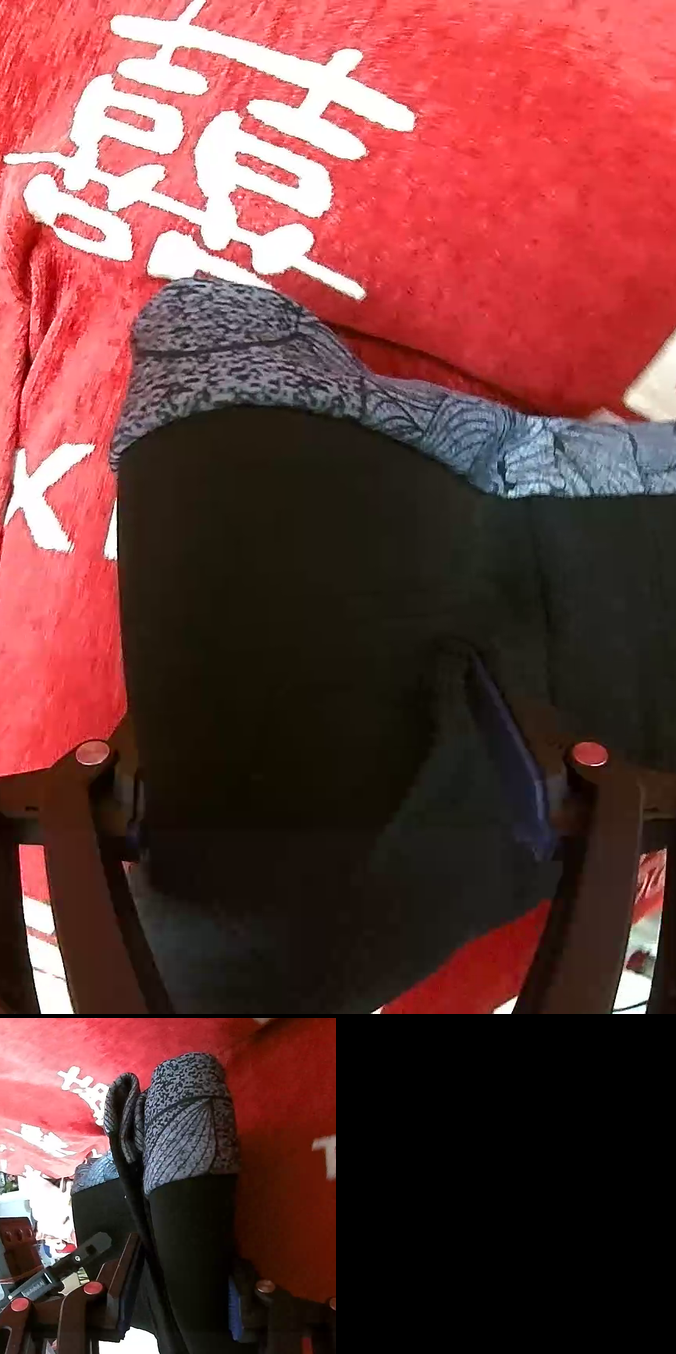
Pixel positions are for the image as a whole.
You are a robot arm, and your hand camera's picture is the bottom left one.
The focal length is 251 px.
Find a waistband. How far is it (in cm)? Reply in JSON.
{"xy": [188, 1128], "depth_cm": 8.5}
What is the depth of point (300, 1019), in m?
0.139
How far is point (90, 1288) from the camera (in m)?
0.080
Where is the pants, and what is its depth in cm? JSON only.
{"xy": [196, 1225], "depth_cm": 8.8}
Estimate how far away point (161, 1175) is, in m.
0.087
